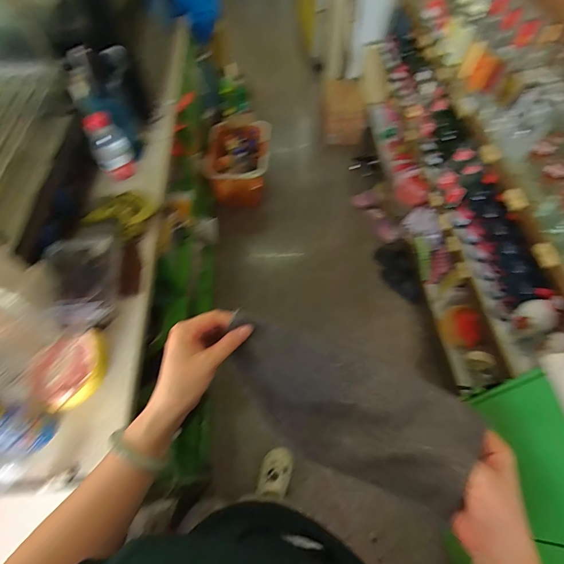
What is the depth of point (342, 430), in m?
0.344
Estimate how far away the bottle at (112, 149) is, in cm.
84.6
